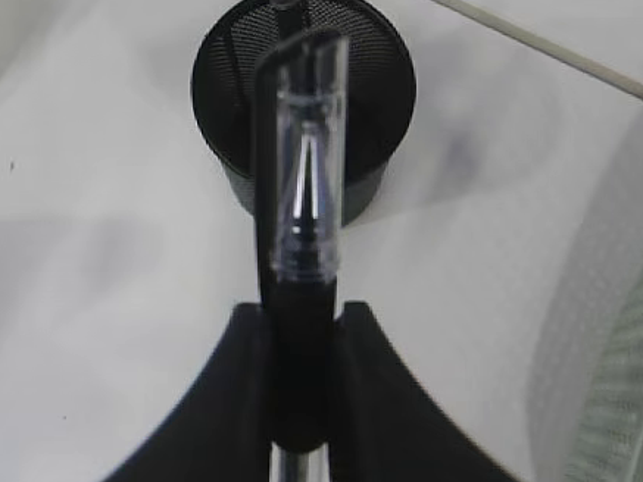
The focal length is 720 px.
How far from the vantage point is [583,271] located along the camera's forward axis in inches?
13.89

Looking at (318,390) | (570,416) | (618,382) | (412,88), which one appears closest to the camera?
(318,390)

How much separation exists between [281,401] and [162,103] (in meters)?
0.279

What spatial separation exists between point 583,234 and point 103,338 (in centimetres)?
23.6

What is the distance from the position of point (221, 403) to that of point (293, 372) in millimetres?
28

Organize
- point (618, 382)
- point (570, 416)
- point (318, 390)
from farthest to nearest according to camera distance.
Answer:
point (570, 416) → point (618, 382) → point (318, 390)

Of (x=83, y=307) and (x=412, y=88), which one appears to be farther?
(x=83, y=307)

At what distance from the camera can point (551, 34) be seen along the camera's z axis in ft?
1.224

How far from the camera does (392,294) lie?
0.351 m

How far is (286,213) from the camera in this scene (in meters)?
0.103

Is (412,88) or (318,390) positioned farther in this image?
(412,88)

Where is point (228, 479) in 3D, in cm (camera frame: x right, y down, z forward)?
(-0.9, 2.3, 7.3)

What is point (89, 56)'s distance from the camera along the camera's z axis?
0.371 m

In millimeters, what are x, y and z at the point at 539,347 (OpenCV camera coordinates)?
(102, 49, 347)

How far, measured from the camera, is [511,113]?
0.365m

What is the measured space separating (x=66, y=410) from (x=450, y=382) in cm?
17.9

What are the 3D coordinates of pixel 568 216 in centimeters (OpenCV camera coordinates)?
(12.1, -1.2, 35.7)

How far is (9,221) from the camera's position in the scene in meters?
0.358

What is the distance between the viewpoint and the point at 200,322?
0.349 meters

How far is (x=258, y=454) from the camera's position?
0.083 meters

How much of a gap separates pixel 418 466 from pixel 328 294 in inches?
1.58

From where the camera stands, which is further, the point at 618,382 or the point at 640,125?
the point at 640,125

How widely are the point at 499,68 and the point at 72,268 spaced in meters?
0.237
